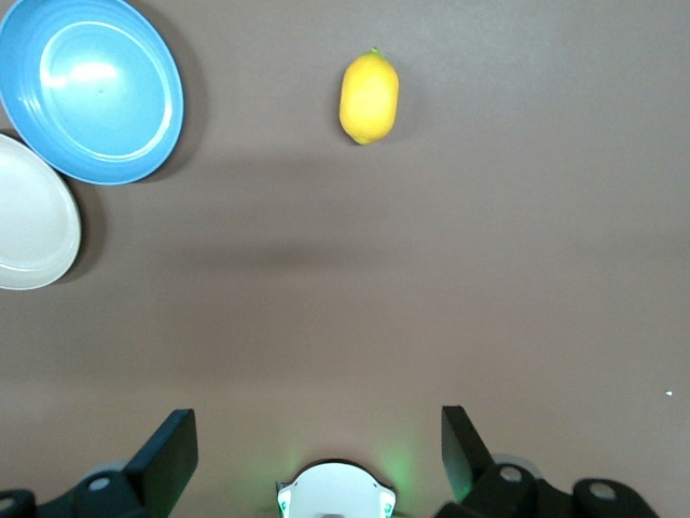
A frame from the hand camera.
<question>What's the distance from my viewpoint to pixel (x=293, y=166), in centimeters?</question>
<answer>48.5 cm</answer>
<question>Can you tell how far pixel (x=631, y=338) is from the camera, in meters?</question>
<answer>0.552 m</answer>
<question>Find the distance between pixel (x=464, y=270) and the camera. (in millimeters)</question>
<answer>524 mm</answer>
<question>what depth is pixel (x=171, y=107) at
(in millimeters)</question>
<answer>452 mm</answer>
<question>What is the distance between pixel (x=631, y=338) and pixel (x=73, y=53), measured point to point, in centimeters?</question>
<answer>75.4 cm</answer>
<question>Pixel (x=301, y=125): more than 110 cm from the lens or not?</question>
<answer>No</answer>
